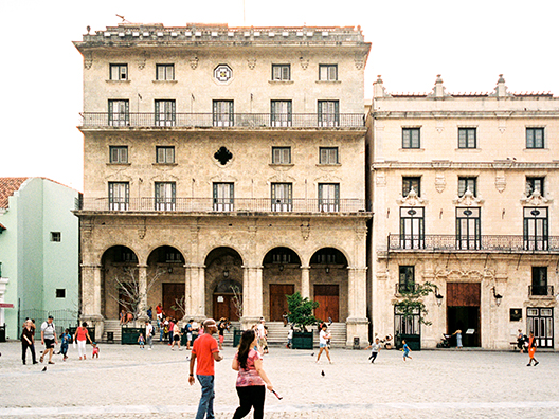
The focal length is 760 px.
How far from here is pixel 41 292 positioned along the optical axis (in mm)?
53706

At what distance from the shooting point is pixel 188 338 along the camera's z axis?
39.2 meters

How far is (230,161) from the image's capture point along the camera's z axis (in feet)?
159

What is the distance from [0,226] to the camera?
47.7m

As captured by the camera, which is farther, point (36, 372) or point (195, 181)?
point (195, 181)

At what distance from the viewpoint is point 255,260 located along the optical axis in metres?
47.7

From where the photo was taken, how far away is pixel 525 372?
26936 mm

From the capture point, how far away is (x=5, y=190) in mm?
49957

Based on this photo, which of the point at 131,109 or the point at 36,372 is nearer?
the point at 36,372

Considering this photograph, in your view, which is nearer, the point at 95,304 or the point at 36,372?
the point at 36,372

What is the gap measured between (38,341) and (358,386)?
29925 millimetres

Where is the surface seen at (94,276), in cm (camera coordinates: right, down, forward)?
(-1150, 418, 4754)

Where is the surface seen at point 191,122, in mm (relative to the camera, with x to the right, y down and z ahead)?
(-5643, -5580, 48564)

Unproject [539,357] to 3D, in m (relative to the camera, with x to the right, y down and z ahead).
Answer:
(13.53, 7.69, 39.45)

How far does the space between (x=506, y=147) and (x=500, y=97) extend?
313 centimetres

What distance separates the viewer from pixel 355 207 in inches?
1882

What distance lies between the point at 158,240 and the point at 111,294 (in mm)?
5382

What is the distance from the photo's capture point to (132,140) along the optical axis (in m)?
48.6

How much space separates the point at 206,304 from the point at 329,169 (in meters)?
12.2

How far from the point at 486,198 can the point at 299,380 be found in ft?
90.8

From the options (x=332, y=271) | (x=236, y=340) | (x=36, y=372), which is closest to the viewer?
(x=36, y=372)

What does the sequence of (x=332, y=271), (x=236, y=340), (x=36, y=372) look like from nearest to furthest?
1. (x=36, y=372)
2. (x=236, y=340)
3. (x=332, y=271)

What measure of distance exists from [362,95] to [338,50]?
3303 mm
